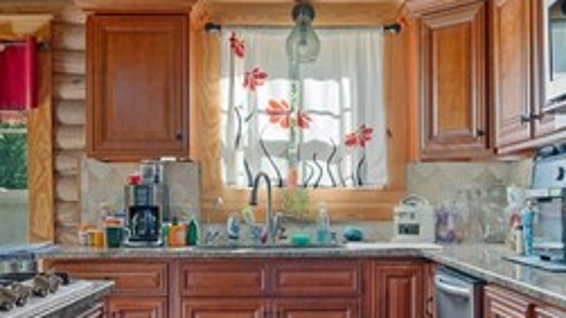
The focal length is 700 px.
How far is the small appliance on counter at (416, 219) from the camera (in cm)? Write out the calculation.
Edges: (414, 196), (414, 242)
True size ≈ 26.0 cm
Size in the image = 242 − 196 = 46 px
Depth = focal length × true size / size in the image = 700 × 26.0 / 46 = 395.7 cm
